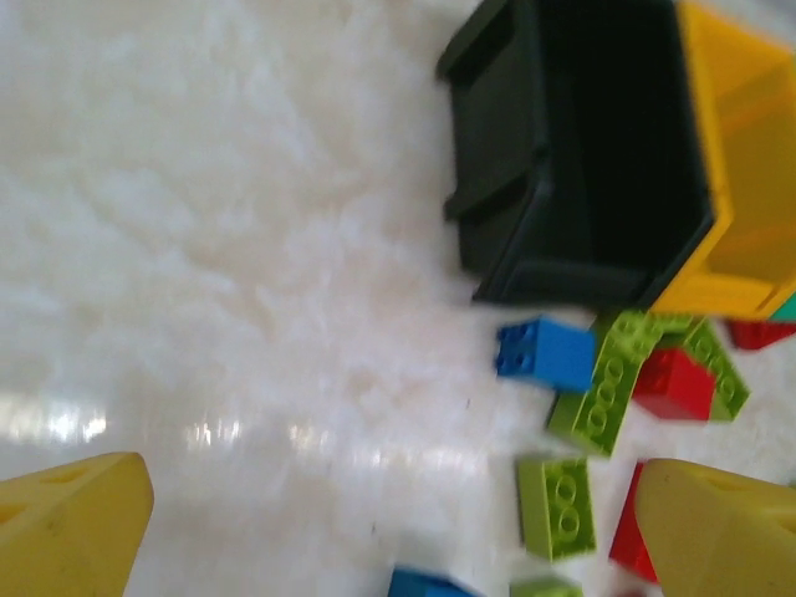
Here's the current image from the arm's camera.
Robot self-check: advance 30 cm in gripper direction; still short of the blue lego at (545, 352)?
(1) No
(2) Yes
-> 1
Robot self-check: advance 7 cm in gripper direction; still short of the red lego at (672, 383)?
(1) No
(2) Yes
-> 2
You're trying to reach the red lego at (672, 383). Move left or right?
(1) left
(2) right
-> 2
Give the lateral move that would center the gripper on the blue lego at (545, 352).
(1) 7.8 cm left
(2) 7.8 cm right
-> 2
